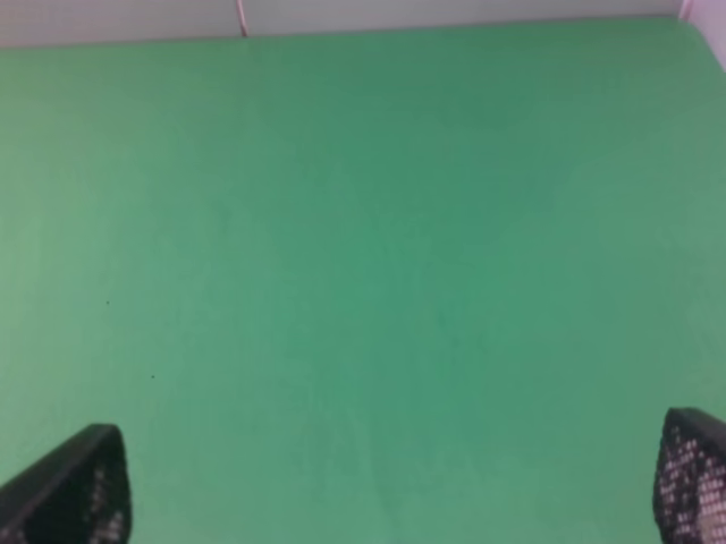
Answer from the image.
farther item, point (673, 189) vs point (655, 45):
point (655, 45)
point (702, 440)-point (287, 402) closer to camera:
point (702, 440)
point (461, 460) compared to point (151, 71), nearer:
point (461, 460)
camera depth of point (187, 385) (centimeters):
42
